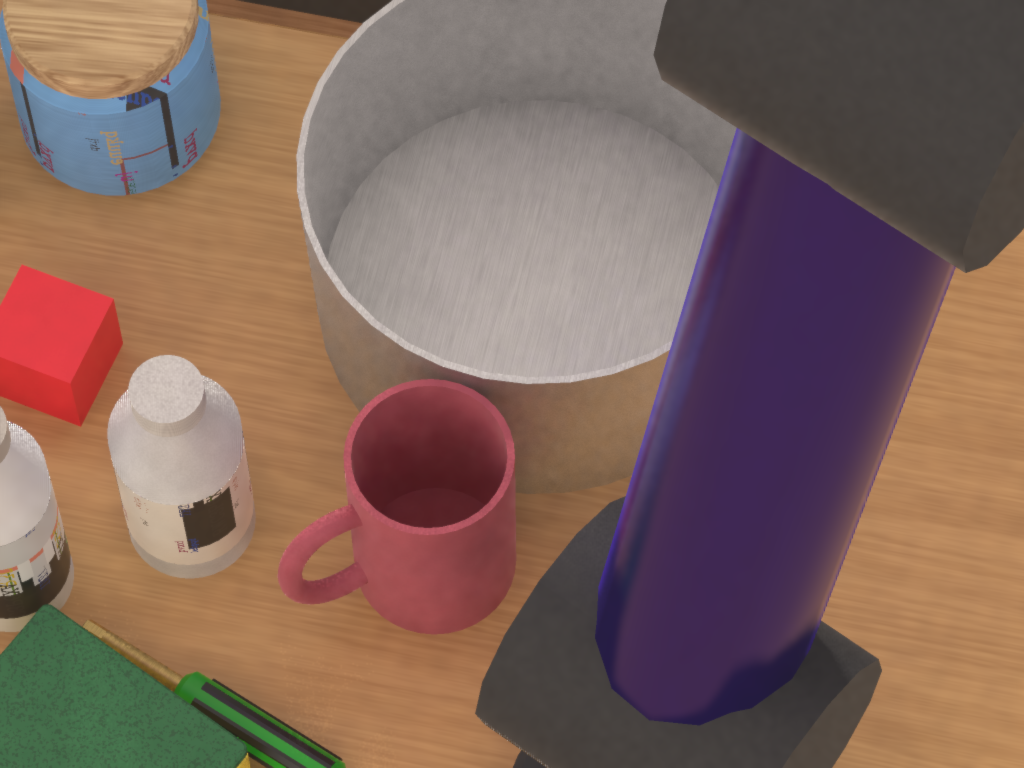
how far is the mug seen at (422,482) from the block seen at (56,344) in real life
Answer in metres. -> About 0.17 m.
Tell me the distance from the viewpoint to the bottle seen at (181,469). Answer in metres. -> About 1.59 m.
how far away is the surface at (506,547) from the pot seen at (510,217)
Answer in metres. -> About 0.18 m.
